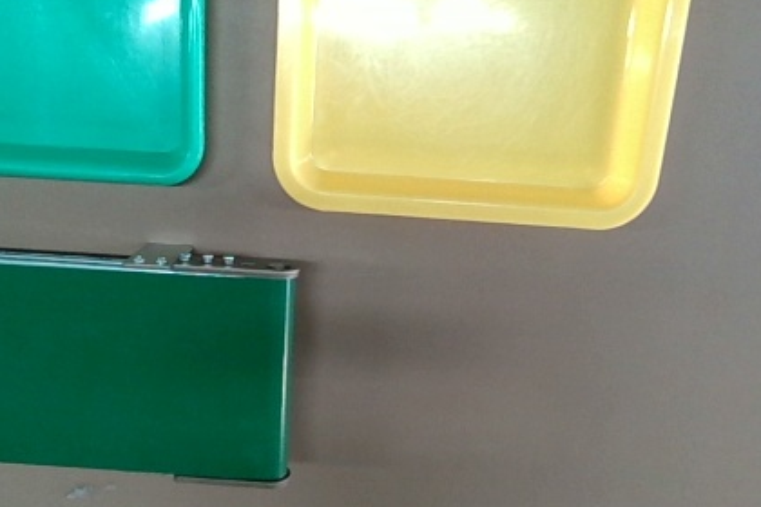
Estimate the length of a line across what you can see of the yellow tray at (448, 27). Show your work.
Actual size ≈ 26.4 cm
Edge pixels: (279, 21), (682, 36)
Size in the image = √((682 - 279)² + (36 - 21)²) = 403 px
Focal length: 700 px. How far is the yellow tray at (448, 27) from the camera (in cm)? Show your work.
Distance = focal length × actual size / size in the image = 700 × 26.4 / 403 = 45.9 cm
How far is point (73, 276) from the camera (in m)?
0.463
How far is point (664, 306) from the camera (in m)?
0.528
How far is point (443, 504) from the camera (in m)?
0.578
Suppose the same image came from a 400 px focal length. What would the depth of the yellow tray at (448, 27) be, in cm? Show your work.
Distance = focal length × actual size / size in the image = 400 × 26.4 / 403 = 26.2 cm
